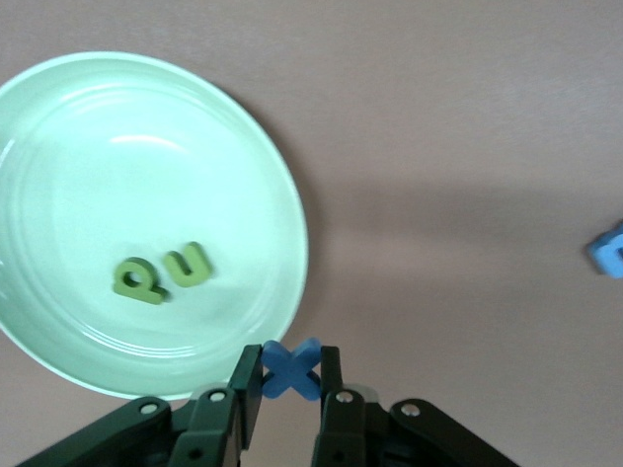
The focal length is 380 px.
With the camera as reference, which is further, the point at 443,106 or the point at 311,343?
the point at 443,106

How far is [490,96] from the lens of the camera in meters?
0.206

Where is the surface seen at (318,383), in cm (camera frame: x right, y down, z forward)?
(0.3, 6.0, 15.3)

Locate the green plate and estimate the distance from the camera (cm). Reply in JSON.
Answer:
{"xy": [115, 165], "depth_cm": 22.2}

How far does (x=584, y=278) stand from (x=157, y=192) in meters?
0.261

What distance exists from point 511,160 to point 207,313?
202 mm

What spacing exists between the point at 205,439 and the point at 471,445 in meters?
0.065

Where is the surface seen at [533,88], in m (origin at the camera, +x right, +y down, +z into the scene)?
(0.119, -0.078, 0.204)

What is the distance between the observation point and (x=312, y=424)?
26.5 cm

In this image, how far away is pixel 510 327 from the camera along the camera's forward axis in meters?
0.239

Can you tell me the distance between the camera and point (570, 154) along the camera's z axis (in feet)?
0.694

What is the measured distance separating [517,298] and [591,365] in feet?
0.232

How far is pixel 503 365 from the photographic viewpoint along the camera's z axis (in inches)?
9.69

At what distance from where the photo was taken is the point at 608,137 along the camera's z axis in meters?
0.208

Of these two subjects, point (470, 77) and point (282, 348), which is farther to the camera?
point (470, 77)

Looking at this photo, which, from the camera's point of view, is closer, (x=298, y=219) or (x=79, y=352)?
(x=298, y=219)

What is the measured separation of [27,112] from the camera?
20.7 cm

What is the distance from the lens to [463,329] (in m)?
0.241
